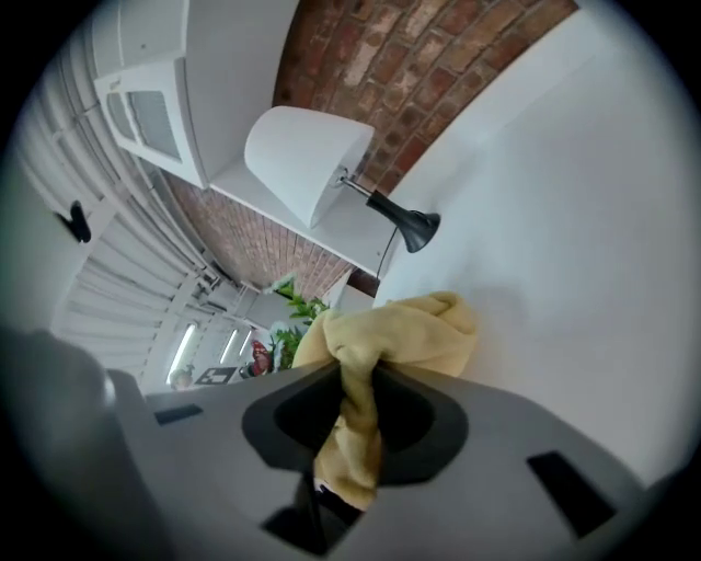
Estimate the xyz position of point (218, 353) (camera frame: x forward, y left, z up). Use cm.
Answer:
(312.6, 334.7, -183.8)

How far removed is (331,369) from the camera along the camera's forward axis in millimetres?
89

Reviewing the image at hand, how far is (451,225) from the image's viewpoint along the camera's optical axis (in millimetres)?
251

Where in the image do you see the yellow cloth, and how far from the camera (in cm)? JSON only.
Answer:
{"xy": [378, 345], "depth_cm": 9.3}

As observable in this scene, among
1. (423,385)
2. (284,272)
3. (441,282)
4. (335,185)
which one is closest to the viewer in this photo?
(423,385)

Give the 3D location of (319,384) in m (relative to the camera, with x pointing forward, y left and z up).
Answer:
(0.075, 0.019, -0.054)

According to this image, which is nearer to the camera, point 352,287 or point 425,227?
point 425,227

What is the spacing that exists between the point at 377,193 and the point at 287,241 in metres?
0.913

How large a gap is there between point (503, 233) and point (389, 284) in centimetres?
24.6

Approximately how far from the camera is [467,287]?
0.170 m

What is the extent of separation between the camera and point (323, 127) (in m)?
0.181

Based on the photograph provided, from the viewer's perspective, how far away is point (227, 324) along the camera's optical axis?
3.396 meters

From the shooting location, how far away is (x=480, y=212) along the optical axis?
0.646 ft

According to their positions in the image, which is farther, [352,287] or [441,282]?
[352,287]

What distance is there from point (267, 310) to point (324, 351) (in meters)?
2.438

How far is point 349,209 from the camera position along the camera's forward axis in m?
0.429

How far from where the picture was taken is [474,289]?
0.519ft

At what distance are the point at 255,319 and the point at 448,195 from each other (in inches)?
97.26
